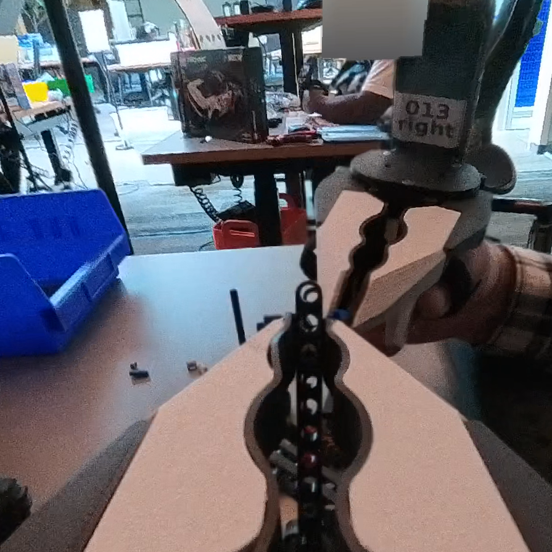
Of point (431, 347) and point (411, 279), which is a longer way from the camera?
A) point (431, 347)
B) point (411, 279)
A
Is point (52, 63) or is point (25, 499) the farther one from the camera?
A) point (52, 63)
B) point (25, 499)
A
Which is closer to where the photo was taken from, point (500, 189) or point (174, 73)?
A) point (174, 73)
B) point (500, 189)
B
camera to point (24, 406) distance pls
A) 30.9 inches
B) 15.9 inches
B
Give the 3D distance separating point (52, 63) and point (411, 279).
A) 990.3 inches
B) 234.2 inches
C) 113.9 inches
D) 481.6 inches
B
